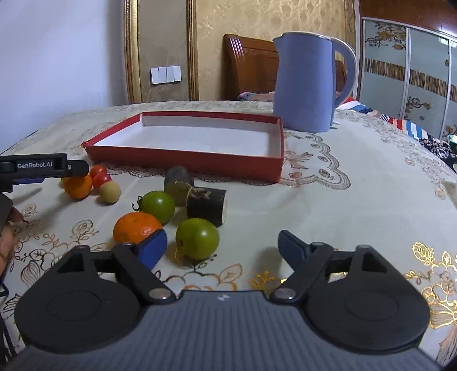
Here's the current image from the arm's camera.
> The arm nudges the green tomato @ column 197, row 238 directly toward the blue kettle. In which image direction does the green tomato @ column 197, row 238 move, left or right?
Right.
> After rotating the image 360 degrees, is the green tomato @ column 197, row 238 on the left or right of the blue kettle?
Left.
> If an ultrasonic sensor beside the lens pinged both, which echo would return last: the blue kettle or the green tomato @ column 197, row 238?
The blue kettle.
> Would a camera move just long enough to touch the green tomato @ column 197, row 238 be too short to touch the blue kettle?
Yes.
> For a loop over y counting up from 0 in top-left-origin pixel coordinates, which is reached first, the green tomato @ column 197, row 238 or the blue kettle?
The blue kettle.
